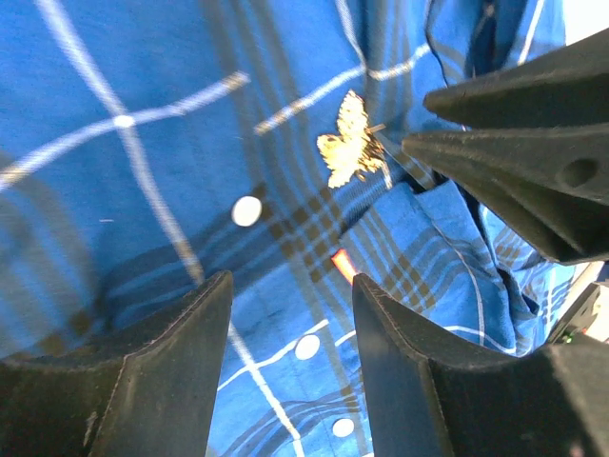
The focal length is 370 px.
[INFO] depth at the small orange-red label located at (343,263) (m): 0.192
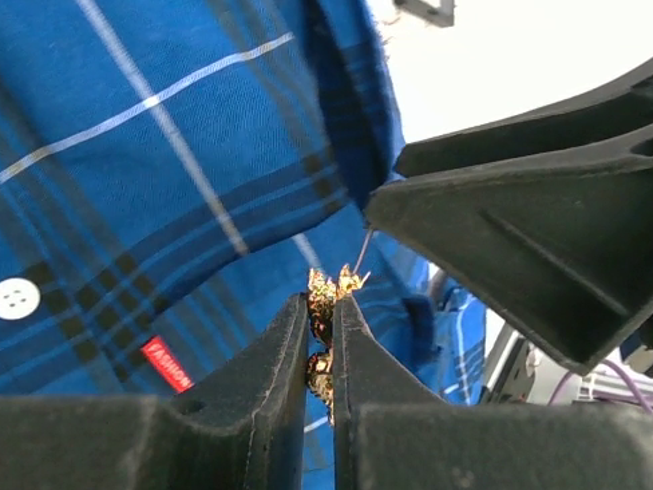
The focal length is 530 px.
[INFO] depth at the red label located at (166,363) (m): 0.200
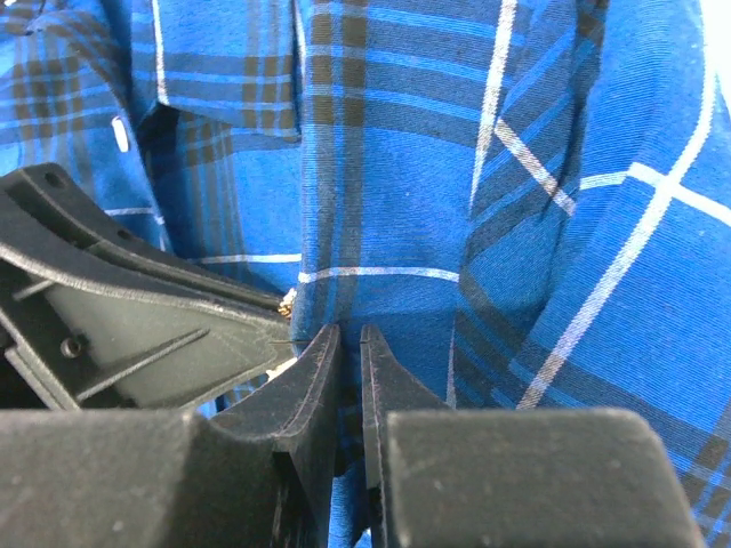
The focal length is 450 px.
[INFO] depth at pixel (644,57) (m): 0.102
